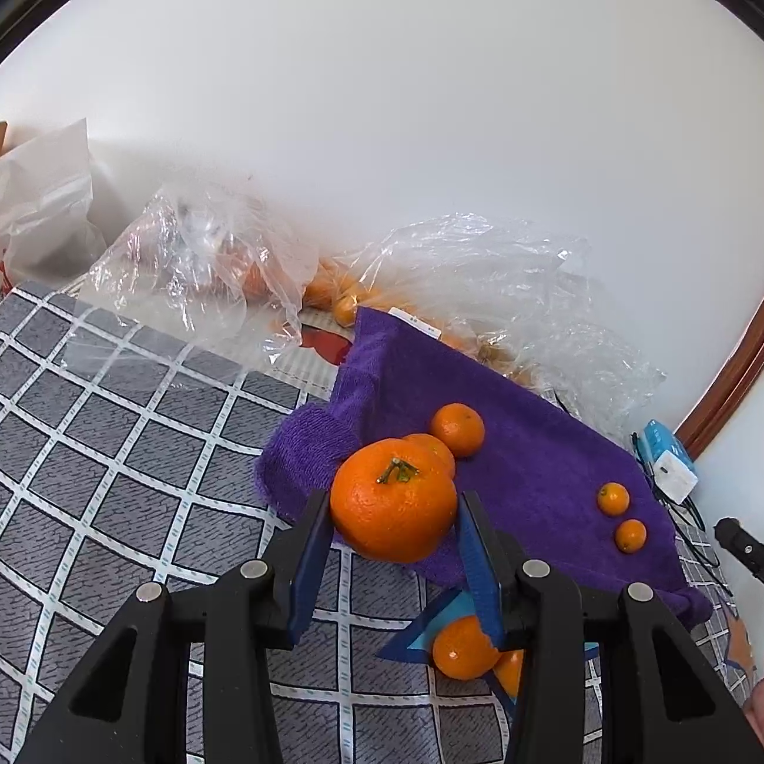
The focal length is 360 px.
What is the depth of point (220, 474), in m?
0.166
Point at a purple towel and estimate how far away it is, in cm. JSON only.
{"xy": [538, 471], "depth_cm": 30.3}
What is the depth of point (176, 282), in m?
0.216
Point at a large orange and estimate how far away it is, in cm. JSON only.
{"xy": [394, 502], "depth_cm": 10.0}
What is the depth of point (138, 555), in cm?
11.6
